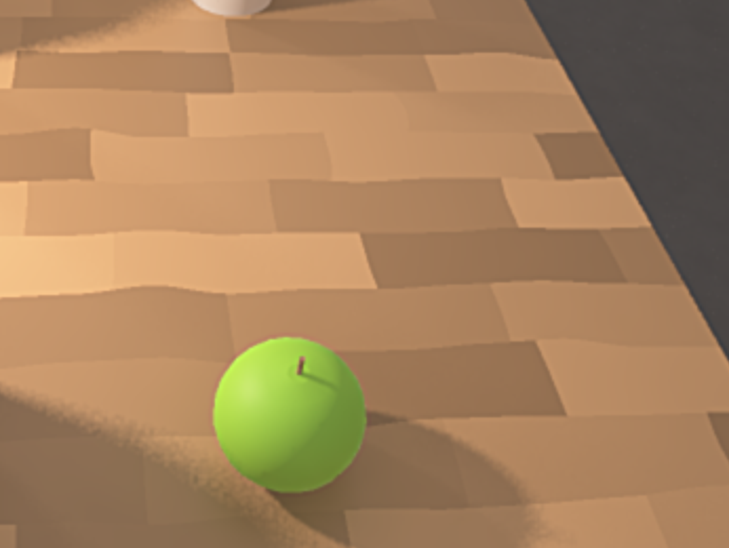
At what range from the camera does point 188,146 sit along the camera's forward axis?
1.839 ft

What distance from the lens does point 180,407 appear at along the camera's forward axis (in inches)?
17.34

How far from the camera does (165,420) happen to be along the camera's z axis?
17.10 inches

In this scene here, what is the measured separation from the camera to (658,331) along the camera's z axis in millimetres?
530

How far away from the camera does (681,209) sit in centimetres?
200.1

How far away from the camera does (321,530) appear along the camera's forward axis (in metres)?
0.41

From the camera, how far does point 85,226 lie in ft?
1.65
